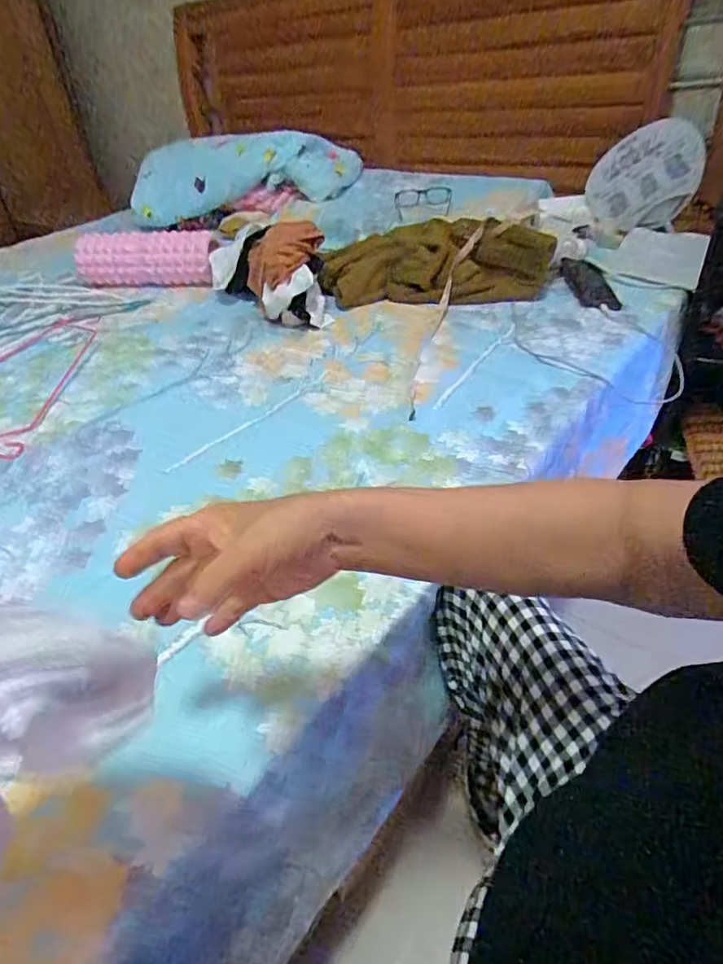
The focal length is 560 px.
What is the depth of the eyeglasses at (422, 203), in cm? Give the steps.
Edges: (394, 206), (451, 200)
Physical size ~ 13.9 cm
Size in pixels = sqrt((451 - 394)**2 + (206 - 200)**2) = 57 px
Depth = focal length * physical size / size in pixels = 560 * 13.9 / 57 = 136.6 cm
